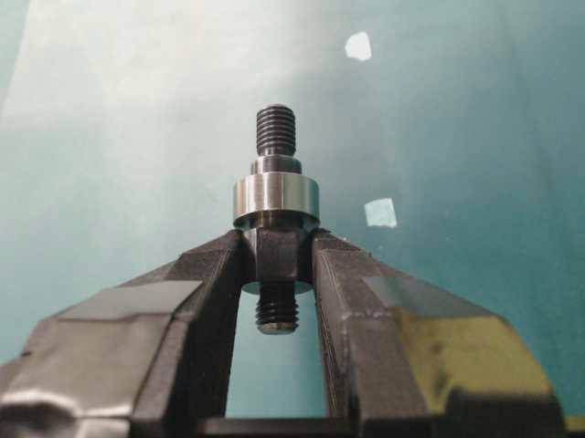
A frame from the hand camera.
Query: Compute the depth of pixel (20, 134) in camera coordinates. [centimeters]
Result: Close to 24.6 cm.
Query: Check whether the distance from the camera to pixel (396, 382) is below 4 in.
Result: Yes
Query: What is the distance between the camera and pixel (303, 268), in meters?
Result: It's roughly 0.155 m from the lens.
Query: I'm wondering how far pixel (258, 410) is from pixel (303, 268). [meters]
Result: I get 0.059 m.
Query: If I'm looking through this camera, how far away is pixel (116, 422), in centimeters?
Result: Estimated at 6.3 cm.
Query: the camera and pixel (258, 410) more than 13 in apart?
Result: No
